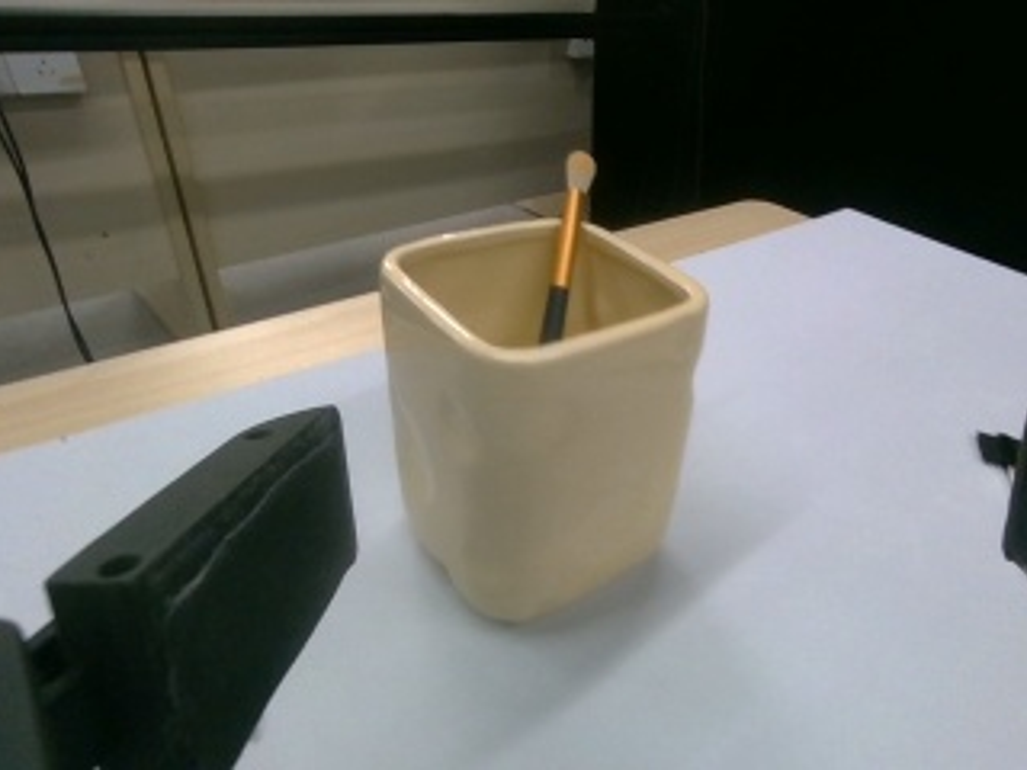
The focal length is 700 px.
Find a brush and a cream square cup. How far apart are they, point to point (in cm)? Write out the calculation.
Brush: at (579, 162), depth ≈ 24.8 cm
Cream square cup: at (540, 428), depth ≈ 18.5 cm
Gap in the image plane ≈ 9.1 cm
Depth gap = 24.8 - 18.5 = 6.3 cm
Total distance = √(gap in the image plane² + depth gap²) = √(9.1² + 6.3²) = 11.1 cm
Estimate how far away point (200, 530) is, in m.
0.060
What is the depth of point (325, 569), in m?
0.082
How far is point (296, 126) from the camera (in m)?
1.328
